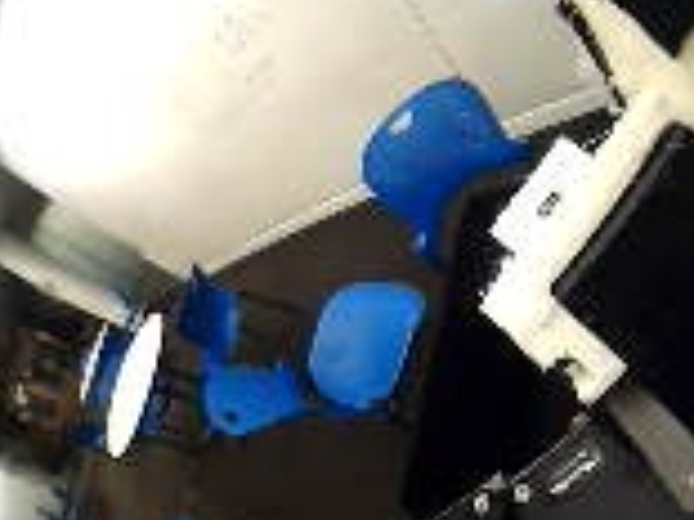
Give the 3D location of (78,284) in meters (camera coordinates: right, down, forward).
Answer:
(-3.884, 0.288, 4.136)

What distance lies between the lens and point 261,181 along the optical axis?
99.26 inches

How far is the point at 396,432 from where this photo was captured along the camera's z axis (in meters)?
1.404

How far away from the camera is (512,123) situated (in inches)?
64.24

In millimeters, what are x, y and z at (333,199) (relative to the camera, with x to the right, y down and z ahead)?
(-106, -459, 2545)

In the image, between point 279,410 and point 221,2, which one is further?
point 221,2

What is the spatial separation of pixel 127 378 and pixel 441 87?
2.365m

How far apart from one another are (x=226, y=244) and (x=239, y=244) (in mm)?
176

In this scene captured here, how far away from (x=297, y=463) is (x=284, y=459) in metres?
0.126

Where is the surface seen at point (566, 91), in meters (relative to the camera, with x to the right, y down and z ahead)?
(1.091, -0.885, 1.401)

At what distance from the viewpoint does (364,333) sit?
3.806 feet

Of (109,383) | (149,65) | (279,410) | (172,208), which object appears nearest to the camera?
(279,410)

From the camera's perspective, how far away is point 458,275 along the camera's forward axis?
28.2 cm

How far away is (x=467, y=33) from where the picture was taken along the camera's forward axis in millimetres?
1325

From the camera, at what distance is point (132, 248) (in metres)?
3.932

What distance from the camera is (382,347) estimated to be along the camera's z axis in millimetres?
1075

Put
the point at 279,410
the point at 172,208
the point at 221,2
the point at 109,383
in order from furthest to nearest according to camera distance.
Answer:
the point at 172,208, the point at 109,383, the point at 221,2, the point at 279,410

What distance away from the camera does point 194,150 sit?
234.2cm

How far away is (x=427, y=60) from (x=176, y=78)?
1.463 m

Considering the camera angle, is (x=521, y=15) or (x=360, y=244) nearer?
(x=521, y=15)

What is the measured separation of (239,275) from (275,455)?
6.682 ft

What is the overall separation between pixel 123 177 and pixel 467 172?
3.045 metres

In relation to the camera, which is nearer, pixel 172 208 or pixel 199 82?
pixel 199 82
